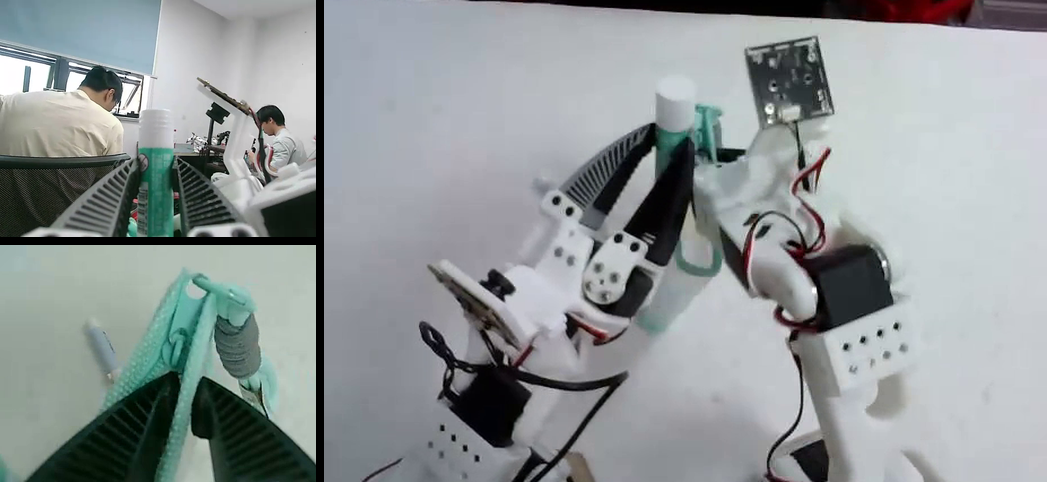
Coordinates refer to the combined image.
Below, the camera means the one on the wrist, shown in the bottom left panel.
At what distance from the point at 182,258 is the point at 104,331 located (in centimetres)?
10.2

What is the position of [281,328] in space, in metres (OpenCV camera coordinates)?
(0.106, -0.030, 0.332)

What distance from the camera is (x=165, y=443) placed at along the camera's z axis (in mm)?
131

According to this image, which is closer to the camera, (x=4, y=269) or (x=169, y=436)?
(x=169, y=436)

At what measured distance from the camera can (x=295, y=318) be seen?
0.333 meters

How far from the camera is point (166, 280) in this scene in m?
0.368

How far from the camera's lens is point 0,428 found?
340 mm

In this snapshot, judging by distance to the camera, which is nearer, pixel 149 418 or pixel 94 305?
pixel 149 418

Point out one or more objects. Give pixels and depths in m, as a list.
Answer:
- mint pouch (178,337): 0.149 m

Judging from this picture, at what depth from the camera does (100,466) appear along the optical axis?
97 mm

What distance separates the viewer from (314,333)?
32.5 centimetres

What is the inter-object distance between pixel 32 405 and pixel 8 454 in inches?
1.59

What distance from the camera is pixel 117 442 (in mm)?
105

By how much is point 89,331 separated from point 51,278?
0.075m

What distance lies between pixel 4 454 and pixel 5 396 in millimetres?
48

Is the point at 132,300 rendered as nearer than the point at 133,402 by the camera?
No

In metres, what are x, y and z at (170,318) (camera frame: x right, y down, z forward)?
(0.005, -0.017, 0.151)

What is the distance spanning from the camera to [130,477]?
96mm
